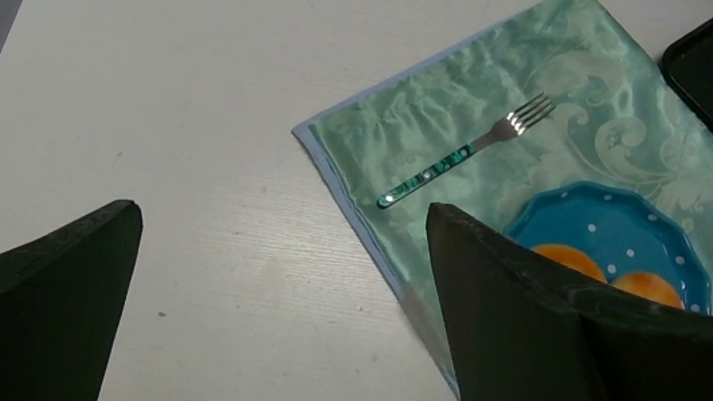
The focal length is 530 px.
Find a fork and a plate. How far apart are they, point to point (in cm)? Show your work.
Fork: at (465, 153), depth ≈ 54.8 cm
Plate: at (591, 211), depth ≈ 52.2 cm
Difference in the image plane ≈ 13.2 cm
Depth difference = 54.8 − 52.2 = 2.6 cm
Total distance = √(difference in the image plane² + depth difference²) = √(13.2² + 2.6²) = 13.5 cm
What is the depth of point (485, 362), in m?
0.105
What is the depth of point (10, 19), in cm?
64.5
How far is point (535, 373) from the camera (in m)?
0.083
